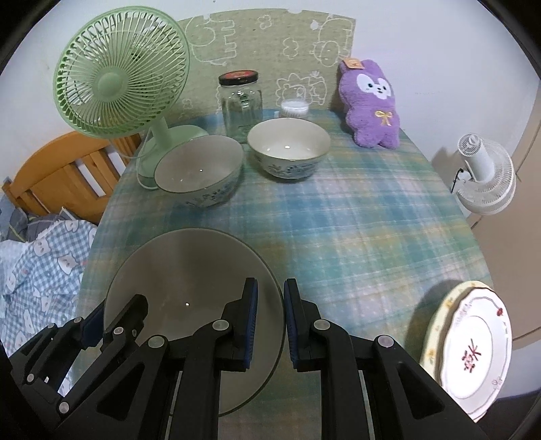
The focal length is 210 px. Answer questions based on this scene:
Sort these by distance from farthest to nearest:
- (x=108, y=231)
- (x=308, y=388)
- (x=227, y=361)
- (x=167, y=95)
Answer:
(x=108, y=231) → (x=167, y=95) → (x=308, y=388) → (x=227, y=361)

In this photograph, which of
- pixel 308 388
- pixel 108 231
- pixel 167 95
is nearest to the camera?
pixel 308 388

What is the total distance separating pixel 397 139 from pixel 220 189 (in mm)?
397

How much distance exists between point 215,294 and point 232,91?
321 mm

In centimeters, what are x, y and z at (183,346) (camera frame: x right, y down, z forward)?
(-3.4, 4.5, 6.8)

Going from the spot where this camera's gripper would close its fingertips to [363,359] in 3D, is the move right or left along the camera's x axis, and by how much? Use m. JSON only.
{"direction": "right", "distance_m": 0.035}

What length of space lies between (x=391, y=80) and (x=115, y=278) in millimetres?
655

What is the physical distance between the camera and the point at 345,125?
43.3 cm

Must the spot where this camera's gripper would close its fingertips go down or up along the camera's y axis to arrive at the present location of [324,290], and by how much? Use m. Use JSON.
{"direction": "down", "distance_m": 0.031}

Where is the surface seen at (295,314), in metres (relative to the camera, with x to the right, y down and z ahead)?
(0.011, 0.035, 0.083)

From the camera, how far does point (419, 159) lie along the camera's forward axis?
1.213 ft

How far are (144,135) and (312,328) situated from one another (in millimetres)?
604

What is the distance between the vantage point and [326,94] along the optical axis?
1.383ft

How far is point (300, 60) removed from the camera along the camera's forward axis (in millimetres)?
346

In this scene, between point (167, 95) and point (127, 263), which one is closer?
point (127, 263)

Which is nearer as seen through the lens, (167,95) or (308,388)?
(308,388)

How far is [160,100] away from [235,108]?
0.137m

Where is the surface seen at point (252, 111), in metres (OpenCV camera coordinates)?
(-0.029, -0.213, 0.326)

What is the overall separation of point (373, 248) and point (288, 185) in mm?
157

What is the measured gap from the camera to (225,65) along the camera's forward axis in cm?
34.5

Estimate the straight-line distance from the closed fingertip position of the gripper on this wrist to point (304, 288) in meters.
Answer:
0.110

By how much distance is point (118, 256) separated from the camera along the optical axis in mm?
254

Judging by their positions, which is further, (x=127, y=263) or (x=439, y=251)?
(x=439, y=251)

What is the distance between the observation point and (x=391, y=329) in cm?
19.3

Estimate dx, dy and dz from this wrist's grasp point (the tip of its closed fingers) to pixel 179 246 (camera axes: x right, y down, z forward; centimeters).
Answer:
(-6.6, -2.5, 1.2)

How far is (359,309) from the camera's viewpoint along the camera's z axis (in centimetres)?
21.1

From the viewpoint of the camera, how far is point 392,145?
37.3 centimetres
